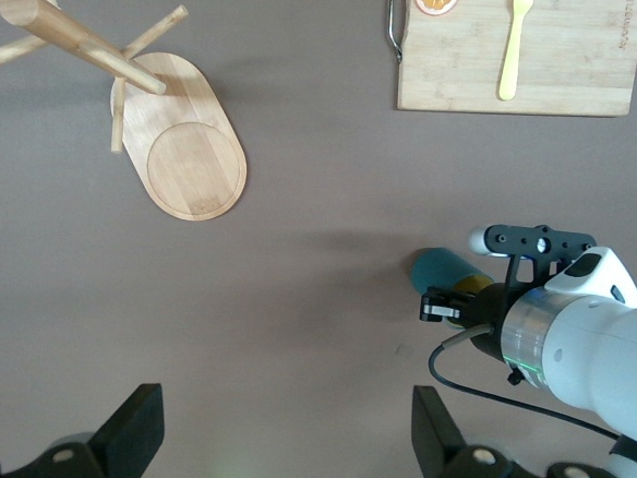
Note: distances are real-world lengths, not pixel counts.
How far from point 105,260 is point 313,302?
29.8cm

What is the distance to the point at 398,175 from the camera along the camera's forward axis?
1.962 ft

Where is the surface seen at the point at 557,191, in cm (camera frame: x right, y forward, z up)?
(35.4, 62.7, 7.0)

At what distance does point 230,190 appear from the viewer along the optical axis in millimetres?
568

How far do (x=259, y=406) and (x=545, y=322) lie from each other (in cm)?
47.0

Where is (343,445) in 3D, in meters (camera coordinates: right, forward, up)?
(0.040, 0.672, -0.334)

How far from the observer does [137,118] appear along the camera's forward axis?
540 mm

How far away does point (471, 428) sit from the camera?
68.9 centimetres

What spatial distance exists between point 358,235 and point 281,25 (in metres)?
0.294

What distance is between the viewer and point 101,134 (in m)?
0.550

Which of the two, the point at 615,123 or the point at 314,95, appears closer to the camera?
the point at 314,95

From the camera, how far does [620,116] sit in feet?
2.013

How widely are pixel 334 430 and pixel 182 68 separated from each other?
1.876ft

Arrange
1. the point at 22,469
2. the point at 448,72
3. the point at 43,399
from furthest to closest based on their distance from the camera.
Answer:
1. the point at 43,399
2. the point at 448,72
3. the point at 22,469

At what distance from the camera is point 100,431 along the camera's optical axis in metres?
0.117

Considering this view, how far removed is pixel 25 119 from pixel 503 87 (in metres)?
0.625

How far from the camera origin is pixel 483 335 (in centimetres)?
37.4

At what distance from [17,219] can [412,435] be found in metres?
0.607

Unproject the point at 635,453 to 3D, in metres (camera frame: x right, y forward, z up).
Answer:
(0.200, 0.264, -0.135)

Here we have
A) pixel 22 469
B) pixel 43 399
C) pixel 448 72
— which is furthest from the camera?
pixel 43 399

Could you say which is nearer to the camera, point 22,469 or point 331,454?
point 22,469

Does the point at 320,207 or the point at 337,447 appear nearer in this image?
the point at 320,207

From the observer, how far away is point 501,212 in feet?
2.046
